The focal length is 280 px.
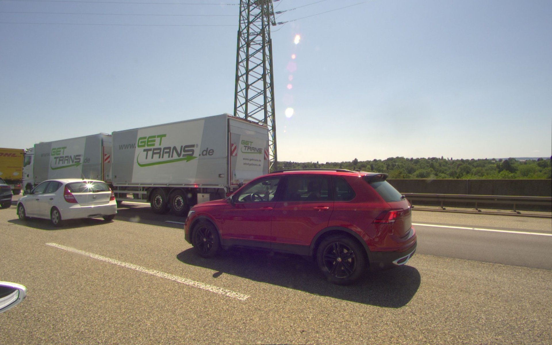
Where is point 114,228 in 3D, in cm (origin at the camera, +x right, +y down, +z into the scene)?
(-492, 148, 860)

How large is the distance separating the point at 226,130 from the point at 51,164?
13916 millimetres

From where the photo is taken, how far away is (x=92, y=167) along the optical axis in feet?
47.9

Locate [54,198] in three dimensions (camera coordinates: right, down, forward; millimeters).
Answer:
(-7067, 639, 8990)

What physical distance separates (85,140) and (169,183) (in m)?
7.35

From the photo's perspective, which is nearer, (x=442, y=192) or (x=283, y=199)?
(x=283, y=199)

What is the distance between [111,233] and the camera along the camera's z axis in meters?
7.78

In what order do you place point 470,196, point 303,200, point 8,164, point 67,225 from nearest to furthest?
point 303,200 → point 67,225 → point 470,196 → point 8,164

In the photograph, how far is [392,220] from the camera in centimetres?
380

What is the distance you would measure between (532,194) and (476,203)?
7.33 ft

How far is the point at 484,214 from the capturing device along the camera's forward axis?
1173 centimetres

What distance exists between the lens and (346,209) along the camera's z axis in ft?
13.1

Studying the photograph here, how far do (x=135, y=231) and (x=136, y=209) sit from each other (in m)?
6.39

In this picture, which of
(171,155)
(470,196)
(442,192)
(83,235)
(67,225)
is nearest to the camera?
(83,235)

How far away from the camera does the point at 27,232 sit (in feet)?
25.8

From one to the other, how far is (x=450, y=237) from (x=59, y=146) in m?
19.9

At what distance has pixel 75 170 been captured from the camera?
15.6m

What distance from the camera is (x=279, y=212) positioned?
14.8 ft

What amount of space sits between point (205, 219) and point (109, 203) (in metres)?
5.90

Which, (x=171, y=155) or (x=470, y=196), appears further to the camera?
(x=470, y=196)

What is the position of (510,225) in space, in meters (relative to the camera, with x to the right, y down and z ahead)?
(7.68, 1.51, 9.25)

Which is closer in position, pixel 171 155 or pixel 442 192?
pixel 171 155

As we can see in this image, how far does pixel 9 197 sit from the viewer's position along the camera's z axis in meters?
14.1
